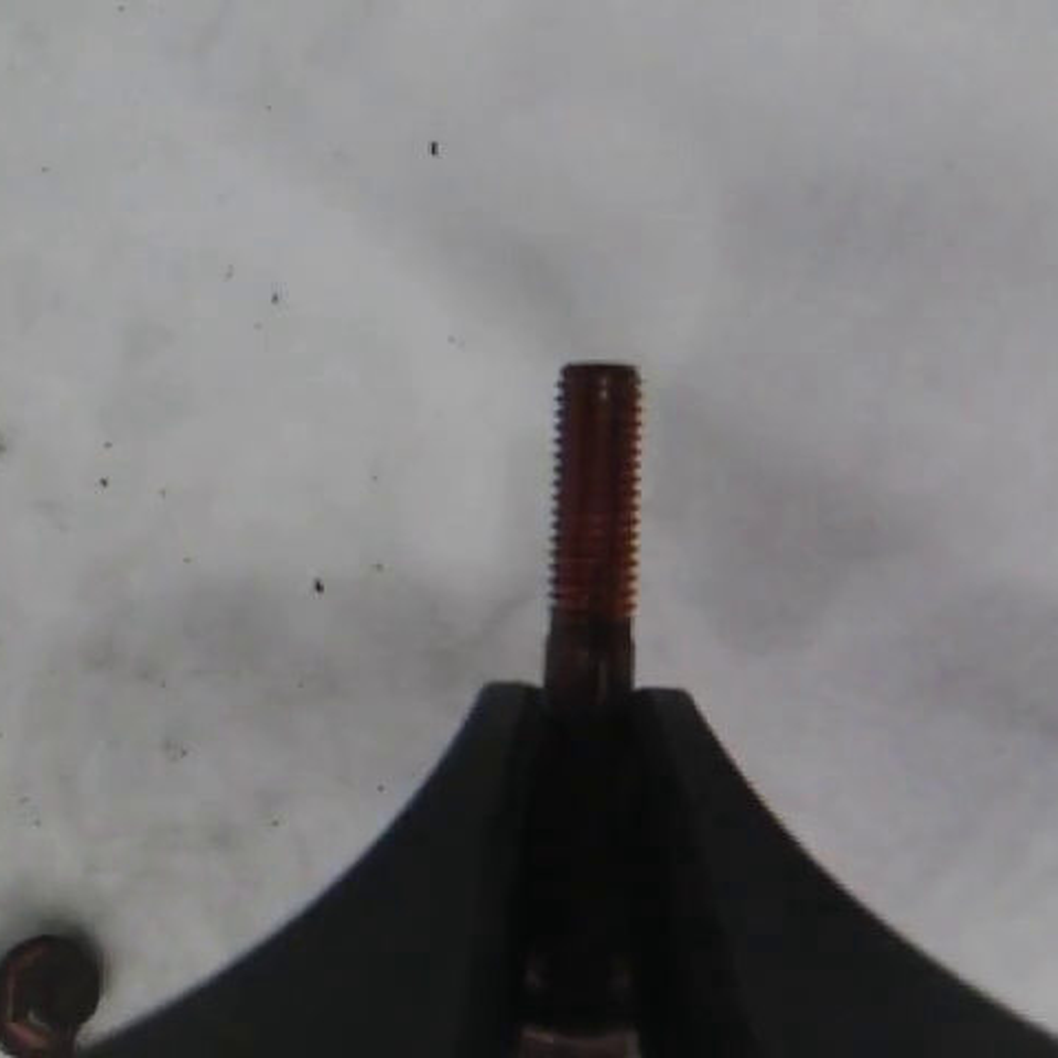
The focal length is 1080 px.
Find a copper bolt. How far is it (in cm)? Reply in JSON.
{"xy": [598, 413], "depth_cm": 10.9}
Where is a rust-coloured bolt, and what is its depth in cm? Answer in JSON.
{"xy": [38, 997], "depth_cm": 19.1}
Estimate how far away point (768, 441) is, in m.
0.147
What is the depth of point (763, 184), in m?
0.141
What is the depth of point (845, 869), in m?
0.154
